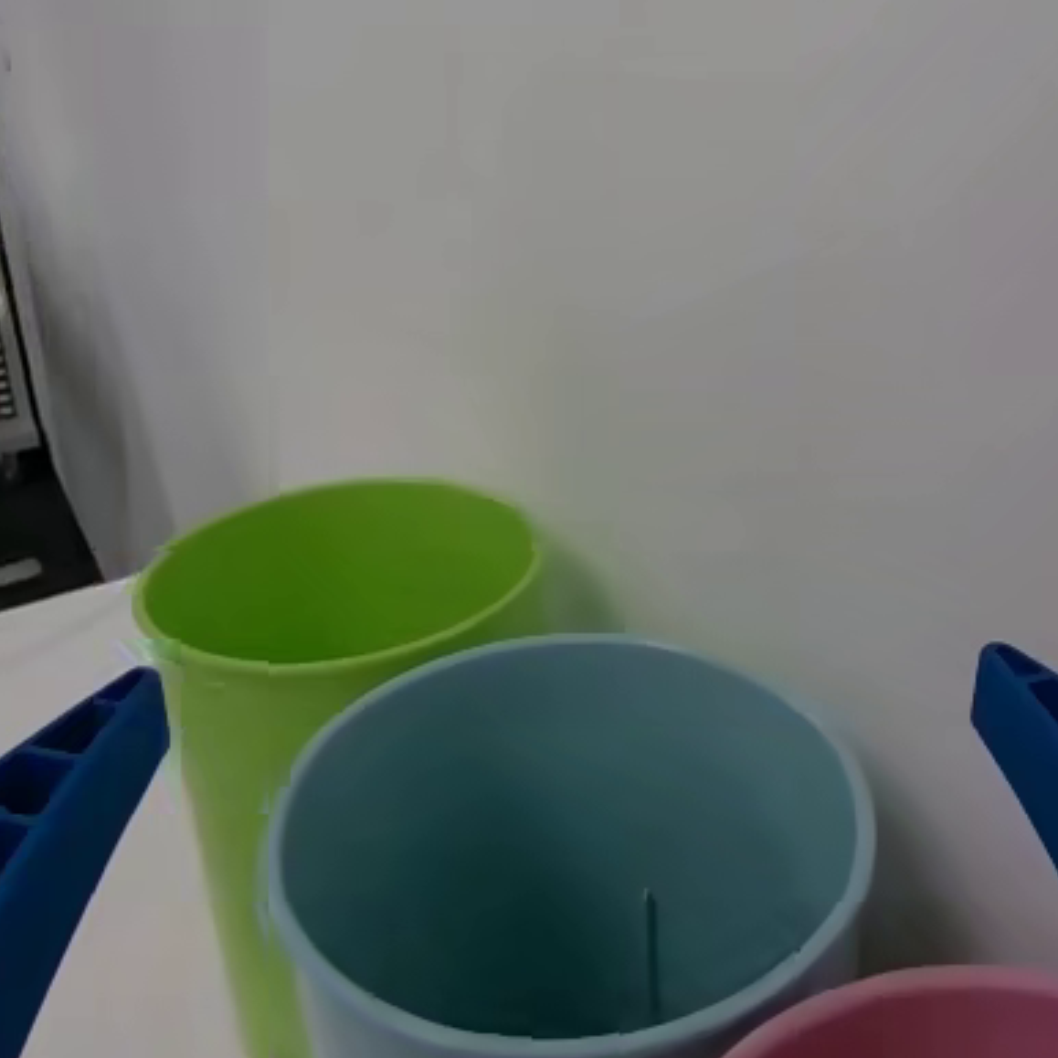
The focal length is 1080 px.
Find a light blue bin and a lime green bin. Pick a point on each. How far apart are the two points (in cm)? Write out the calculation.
Light blue bin: at (500, 933), depth: about 39.5 cm
Lime green bin: at (259, 634), depth: about 49.6 cm
Offset across the image: about 14.6 cm
Depth offset = 49.6 - 39.5 = 10.1 cm
Distance = sqrt(offset across the image^2 + depth offset^2) = sqrt(14.6^2 + 10.1^2) = 17.8 cm
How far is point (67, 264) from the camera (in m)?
1.785
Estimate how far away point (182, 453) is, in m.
1.272
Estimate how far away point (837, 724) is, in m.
0.347
